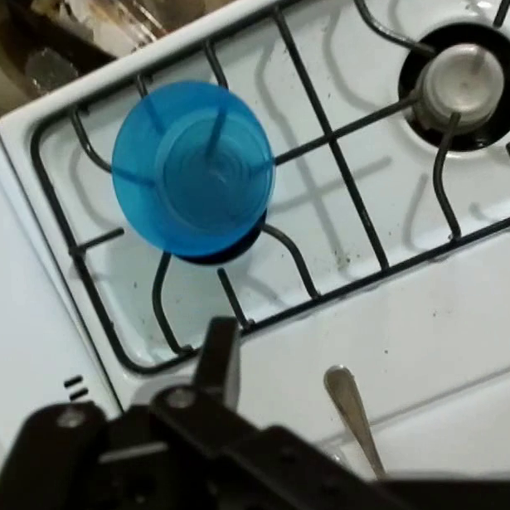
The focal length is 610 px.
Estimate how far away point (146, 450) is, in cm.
11.1
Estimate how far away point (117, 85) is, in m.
0.491
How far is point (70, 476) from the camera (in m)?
0.093
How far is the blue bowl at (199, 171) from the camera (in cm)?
45.5
